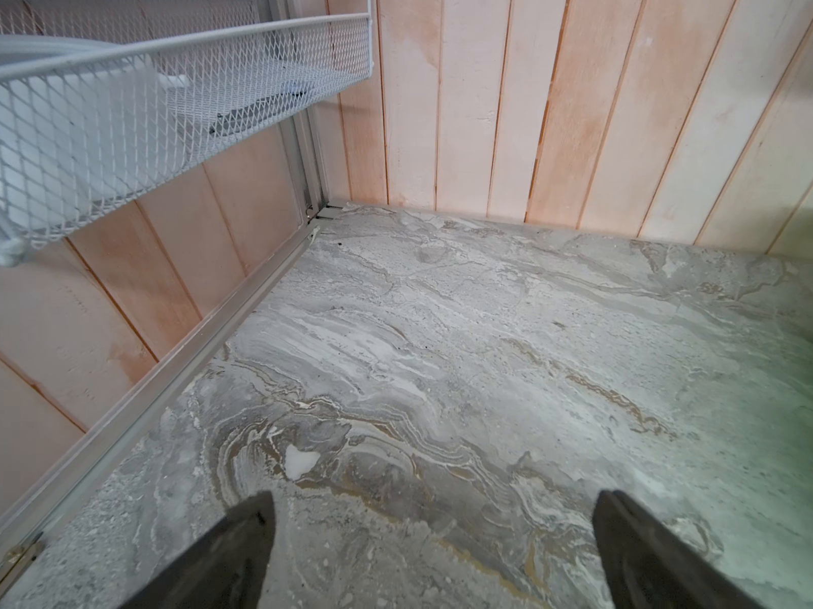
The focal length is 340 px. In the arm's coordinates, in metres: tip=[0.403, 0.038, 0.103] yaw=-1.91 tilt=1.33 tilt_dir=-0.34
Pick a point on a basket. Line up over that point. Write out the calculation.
Basket: pixel (82, 123)
Where the gripper would land: (433, 588)
Offset right in the image ~ -0.130 m
Offset up in the image ~ 0.098 m
Image right, in the arm's axes = (cos(yaw), sin(yaw)) = (cos(-1.91), sin(-1.91)) = (-0.333, -0.943)
Image up, in the arm's axes = (-sin(yaw), cos(yaw)) = (0.943, -0.333)
Move = offset right * image right + offset up * image up = -0.130 * (-0.333, -0.943) + 0.098 * (0.943, -0.333) = (0.136, 0.090) m
Target = tip + move = (0.403, 0.038) + (0.136, 0.090) = (0.539, 0.128) m
Distance to move = sqrt(0.136**2 + 0.090**2) = 0.163 m
Lined up to begin with (within 0.02 m)? 0.163 >= 0.02, so no
